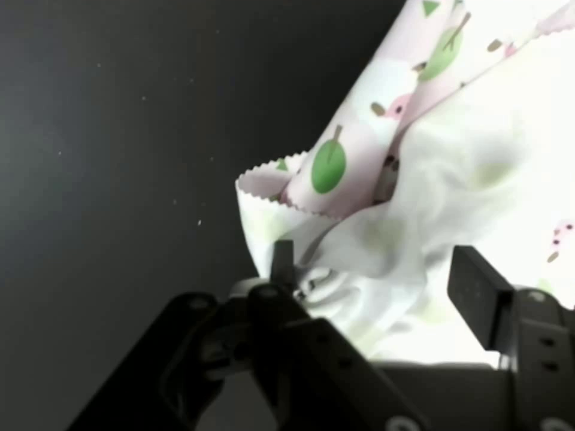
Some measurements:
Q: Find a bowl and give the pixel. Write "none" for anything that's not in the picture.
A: none
Q: Looking at this photo, what's the depth of the spot at (x=130, y=73) in inches?
A: 6.2
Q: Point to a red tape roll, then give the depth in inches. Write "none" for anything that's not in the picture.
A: none
Q: Does this frame include the towel? (Y/N)
A: Y
